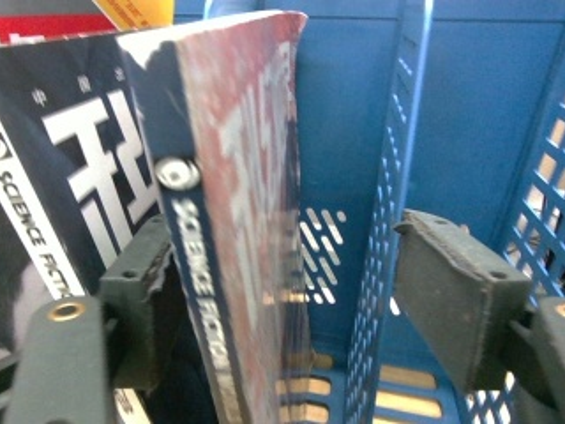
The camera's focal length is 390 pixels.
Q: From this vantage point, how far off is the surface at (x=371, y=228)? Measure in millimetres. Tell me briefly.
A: Looking through the camera, the surface at (x=371, y=228) is about 263 millimetres away.
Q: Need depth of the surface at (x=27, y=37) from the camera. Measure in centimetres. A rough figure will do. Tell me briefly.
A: The range from the camera to the surface at (x=27, y=37) is 15 centimetres.
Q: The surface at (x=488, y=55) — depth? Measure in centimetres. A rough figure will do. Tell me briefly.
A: Looking through the camera, the surface at (x=488, y=55) is about 22 centimetres away.
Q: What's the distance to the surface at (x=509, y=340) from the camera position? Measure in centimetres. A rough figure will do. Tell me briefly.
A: The surface at (x=509, y=340) has a depth from the camera of 7 centimetres.
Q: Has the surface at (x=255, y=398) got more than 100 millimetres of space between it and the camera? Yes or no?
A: no
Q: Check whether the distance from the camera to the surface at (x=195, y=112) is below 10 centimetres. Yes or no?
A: yes
